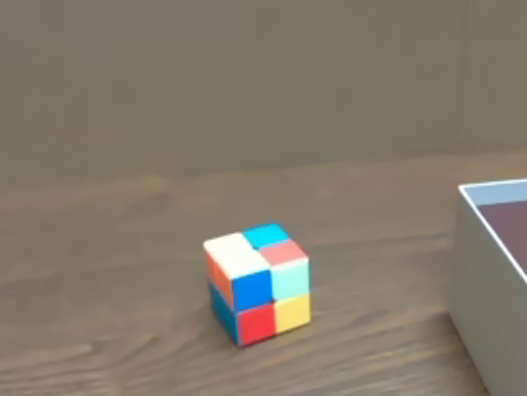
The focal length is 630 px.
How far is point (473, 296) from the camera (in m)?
0.35
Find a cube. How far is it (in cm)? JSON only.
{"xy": [255, 259], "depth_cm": 37.1}
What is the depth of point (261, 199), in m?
0.55
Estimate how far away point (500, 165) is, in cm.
61.9
